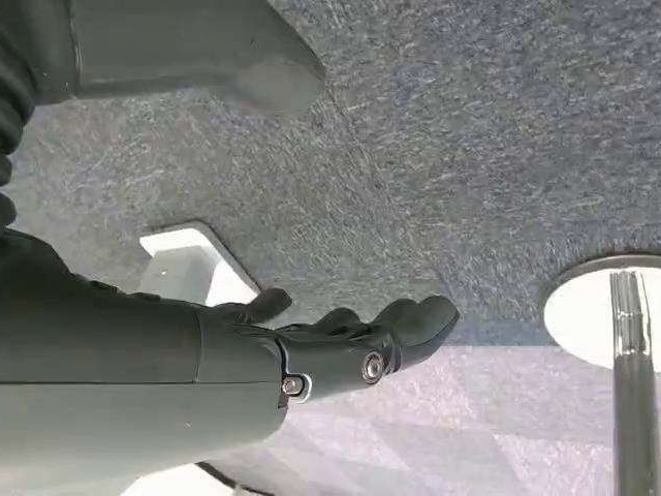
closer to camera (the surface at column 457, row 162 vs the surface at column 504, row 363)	The surface at column 457, row 162
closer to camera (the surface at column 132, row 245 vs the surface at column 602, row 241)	The surface at column 602, row 241
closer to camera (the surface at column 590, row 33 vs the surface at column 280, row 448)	The surface at column 590, row 33
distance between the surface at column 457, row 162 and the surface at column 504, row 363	60.5 cm
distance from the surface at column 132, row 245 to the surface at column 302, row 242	59.4 cm
